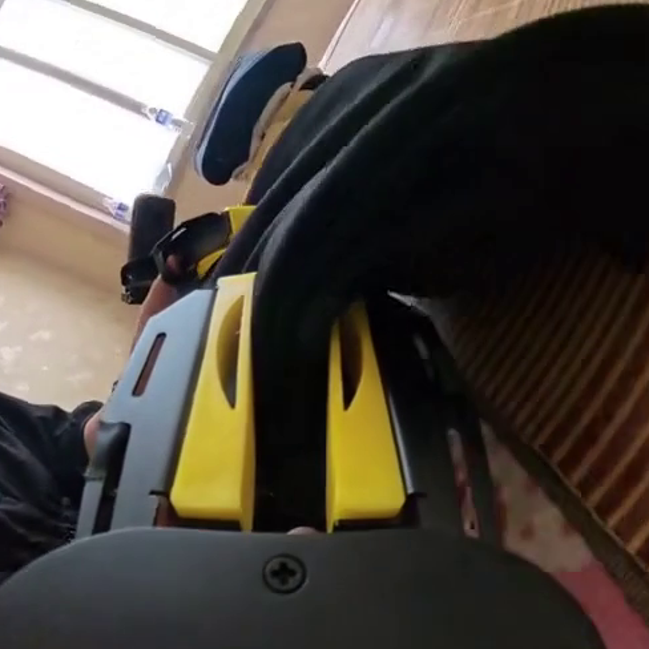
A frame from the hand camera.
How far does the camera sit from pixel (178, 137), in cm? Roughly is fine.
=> Around 148 cm
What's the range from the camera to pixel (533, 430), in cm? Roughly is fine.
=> Around 16 cm
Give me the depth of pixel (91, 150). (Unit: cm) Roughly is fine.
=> Around 149 cm
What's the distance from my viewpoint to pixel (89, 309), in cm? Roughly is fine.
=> Around 146 cm
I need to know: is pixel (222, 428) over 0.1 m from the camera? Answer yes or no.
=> No
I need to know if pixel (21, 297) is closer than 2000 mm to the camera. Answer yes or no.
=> Yes
